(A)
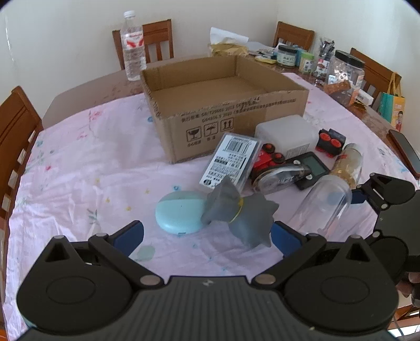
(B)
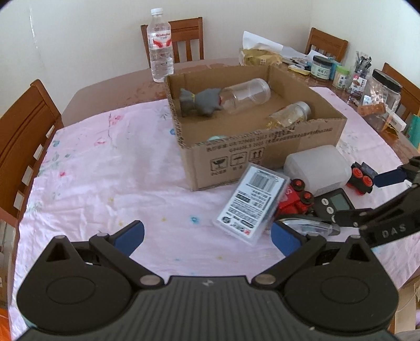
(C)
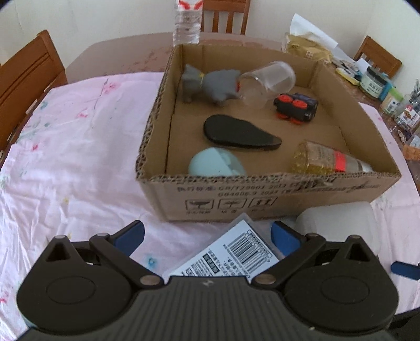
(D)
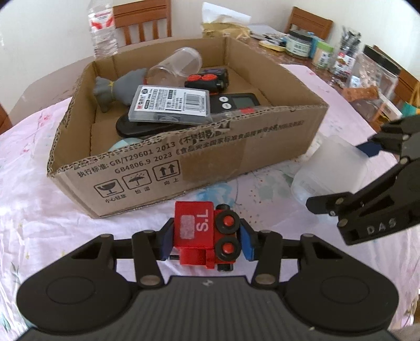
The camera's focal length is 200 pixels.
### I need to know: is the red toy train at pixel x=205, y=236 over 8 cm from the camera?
yep

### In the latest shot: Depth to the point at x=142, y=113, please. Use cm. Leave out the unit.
18.8

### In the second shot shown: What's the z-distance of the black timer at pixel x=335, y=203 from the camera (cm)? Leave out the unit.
22.2

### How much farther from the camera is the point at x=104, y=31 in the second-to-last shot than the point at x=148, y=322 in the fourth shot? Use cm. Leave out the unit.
81.6

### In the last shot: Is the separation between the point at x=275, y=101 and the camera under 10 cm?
nope

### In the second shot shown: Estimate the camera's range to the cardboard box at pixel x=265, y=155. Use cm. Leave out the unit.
23.8

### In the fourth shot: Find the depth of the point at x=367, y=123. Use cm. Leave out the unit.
27.9

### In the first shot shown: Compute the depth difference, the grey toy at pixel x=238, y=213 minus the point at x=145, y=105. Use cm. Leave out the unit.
-21.5

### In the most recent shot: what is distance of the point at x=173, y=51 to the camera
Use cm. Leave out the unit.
28.3

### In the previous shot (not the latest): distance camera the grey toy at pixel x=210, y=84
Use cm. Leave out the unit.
21.7

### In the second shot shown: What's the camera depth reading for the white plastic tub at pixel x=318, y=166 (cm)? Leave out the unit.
22.4

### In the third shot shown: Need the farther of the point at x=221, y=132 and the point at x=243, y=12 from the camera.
point at x=243, y=12

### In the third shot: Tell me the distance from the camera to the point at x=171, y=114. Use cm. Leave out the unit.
22.7

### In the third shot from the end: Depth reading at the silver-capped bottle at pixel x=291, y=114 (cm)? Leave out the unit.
27.0

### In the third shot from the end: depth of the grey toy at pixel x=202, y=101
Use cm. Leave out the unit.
31.5

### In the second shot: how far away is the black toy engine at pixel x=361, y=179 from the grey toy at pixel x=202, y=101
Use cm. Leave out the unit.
28.5

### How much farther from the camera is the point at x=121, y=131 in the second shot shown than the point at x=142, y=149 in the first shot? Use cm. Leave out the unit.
5.0

